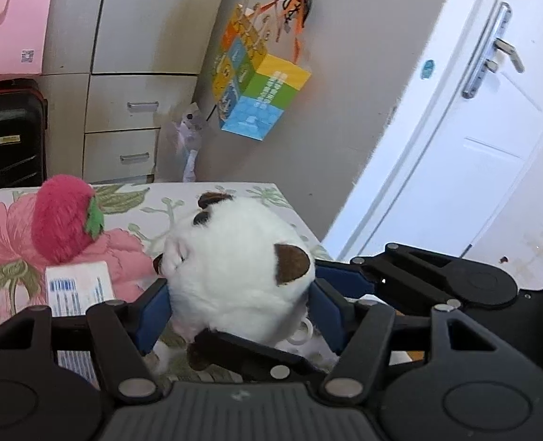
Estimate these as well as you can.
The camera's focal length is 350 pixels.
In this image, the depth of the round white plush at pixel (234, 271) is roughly 0.138 metres.
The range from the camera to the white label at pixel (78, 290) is 0.178 metres.
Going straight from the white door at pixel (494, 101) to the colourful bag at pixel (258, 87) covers 0.547 metres.
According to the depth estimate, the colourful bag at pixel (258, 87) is 0.640 metres from the camera.
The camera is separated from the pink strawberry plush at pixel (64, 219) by 0.188 metres.
